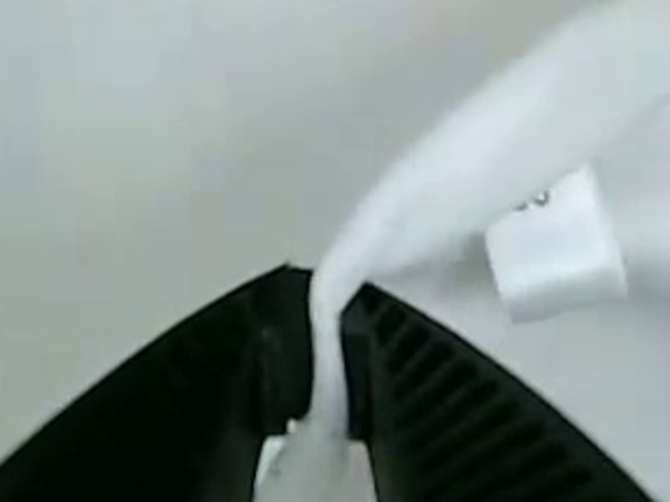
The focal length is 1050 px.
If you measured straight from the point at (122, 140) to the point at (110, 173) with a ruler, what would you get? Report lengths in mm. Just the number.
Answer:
10
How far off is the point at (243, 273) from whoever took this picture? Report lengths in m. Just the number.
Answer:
0.289
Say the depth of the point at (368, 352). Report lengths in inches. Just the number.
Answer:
4.7
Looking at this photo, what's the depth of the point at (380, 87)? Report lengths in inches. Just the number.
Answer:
10.7
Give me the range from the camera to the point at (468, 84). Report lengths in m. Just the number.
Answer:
0.263
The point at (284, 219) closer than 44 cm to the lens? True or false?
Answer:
True.
